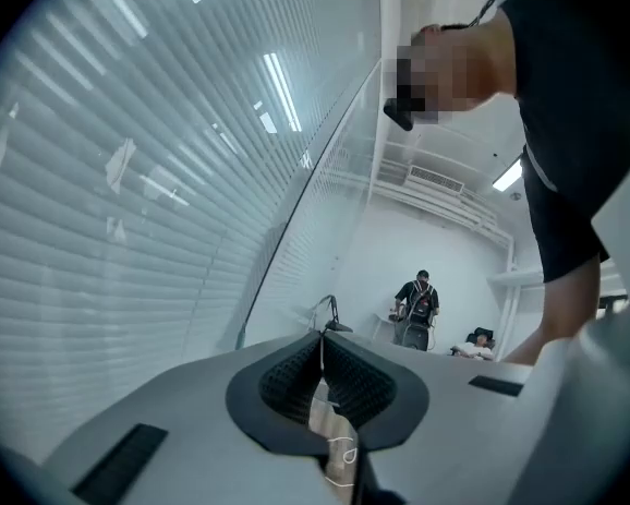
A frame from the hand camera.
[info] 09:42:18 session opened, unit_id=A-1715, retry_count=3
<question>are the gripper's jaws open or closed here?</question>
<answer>mostly closed</answer>
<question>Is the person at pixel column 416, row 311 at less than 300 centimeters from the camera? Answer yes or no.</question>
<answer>yes</answer>
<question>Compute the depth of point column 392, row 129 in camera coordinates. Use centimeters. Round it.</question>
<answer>Maybe 199 centimeters.</answer>
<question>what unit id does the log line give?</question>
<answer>the unit id in the log is A-1715.</answer>
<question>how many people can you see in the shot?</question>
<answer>there are three people in view.</answer>
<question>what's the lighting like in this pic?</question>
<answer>it's lit by cool white ceiling lights, with dark corners at the edges of the frame.</answer>
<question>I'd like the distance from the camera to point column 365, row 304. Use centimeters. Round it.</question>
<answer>Roughly 243 centimeters.</answer>
